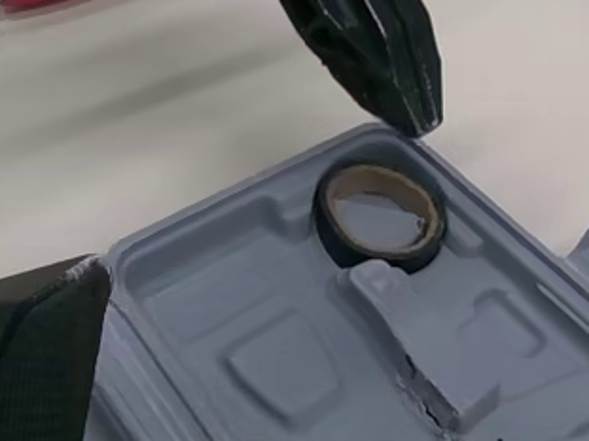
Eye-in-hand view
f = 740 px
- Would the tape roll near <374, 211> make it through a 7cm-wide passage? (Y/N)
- Y
